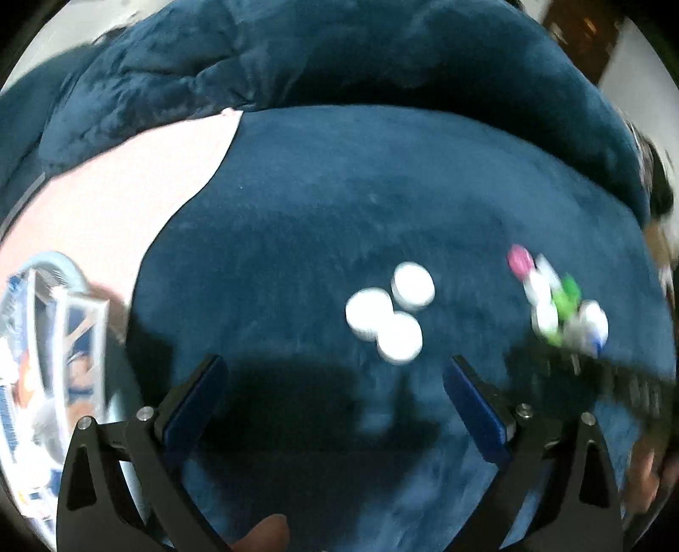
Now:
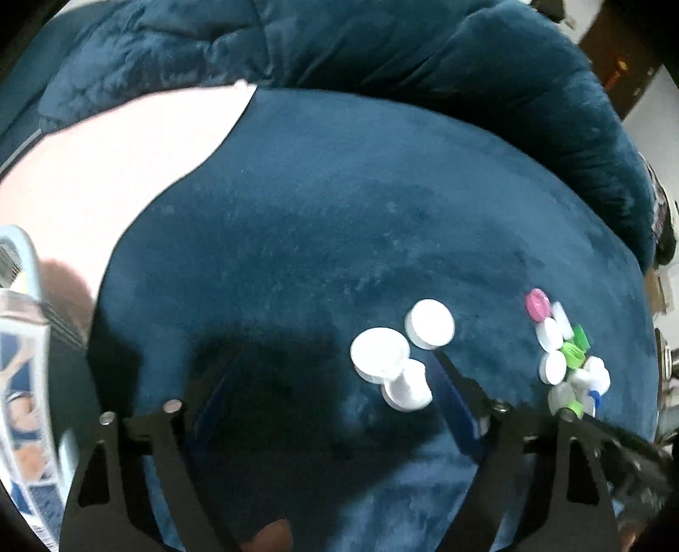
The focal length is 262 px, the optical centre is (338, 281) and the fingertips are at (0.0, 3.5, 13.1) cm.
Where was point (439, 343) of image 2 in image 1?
[424, 302]
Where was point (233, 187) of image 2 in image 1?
[236, 200]
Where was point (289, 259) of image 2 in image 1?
[289, 250]
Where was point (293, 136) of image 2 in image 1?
[282, 150]
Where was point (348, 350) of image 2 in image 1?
[345, 315]
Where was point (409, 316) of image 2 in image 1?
[394, 283]
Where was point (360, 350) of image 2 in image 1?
[353, 311]
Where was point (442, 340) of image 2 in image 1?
[425, 298]
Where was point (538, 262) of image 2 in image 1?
[522, 226]
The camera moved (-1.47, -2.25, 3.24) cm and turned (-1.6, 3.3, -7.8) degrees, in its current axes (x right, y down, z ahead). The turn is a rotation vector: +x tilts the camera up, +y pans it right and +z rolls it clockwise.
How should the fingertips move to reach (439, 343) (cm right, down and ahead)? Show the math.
Same point in image 1: (424, 302)
Lens distortion: too large to triangulate
Estimated depth ≈ 14.9 cm
Right of the camera ≈ 6.2 cm
Down from the camera ≈ 3.8 cm
Offset = (right, down, depth) − fingertips = (6.2, 3.8, 14.9) − (0.0, 3.5, 13.1) = (6.2, 0.3, 1.8) cm
Between the fingers? no
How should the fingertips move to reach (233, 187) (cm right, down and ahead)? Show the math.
Same point in image 1: (236, 200)
Lens distortion: large, but it mostly cancels out here
With the camera's turn undone = (236, 200) rotated by (1.6, -3.3, 7.8) degrees = (230, 175)
Shift in y = 175 − 187 = -12 px
Pixels from centre = 175 − 281 = -106 px
Depth = (focal length × move down − pixels from centre × move ahead) / shift = (262 × (-2.25) − (-106) × 3.24) / (-12) = (-589.5 − (-343.44)) / (-12) = -246.06 / (-12) = 20.5 cm
Right of the camera ≈ -9.3 cm
Down from the camera ≈ -8.3 cm
Offset = (right, down, depth) − fingertips = (-9.3, -8.3, 20.5) − (0.0, 3.5, 13.1) = (-9.3, -11.8, 7.4) cm
Between the fingers? no
